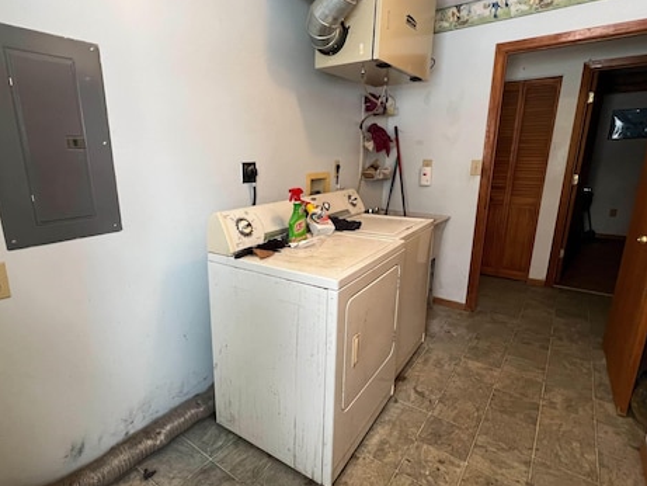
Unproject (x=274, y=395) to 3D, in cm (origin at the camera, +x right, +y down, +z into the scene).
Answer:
(-22, 65, 150)

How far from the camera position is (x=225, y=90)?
1691 millimetres

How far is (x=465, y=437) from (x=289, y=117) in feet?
6.44

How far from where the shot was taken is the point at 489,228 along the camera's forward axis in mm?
4091

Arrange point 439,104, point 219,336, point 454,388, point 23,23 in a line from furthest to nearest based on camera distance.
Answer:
point 439,104 → point 454,388 → point 219,336 → point 23,23

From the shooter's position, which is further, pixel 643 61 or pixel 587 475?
pixel 643 61

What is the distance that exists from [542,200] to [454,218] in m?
1.29

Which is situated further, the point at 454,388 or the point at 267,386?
the point at 454,388

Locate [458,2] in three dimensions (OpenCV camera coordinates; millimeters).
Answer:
(953, -1748, 2680)

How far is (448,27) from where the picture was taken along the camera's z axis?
2.79 metres

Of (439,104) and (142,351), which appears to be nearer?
(142,351)

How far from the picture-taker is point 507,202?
394cm

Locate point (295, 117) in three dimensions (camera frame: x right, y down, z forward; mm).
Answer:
(-192, -788, 2208)

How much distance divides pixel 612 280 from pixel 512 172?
5.21ft

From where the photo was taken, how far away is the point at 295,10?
2056 mm

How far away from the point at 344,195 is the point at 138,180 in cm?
141

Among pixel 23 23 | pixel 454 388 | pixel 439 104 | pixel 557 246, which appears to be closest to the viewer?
pixel 23 23

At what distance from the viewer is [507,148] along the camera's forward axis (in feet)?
12.6

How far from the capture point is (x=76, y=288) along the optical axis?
1.24 meters

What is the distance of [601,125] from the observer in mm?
5674

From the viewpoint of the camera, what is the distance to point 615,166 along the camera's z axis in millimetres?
5781

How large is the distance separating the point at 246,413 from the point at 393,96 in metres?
2.69

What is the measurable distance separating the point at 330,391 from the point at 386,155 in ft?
7.66
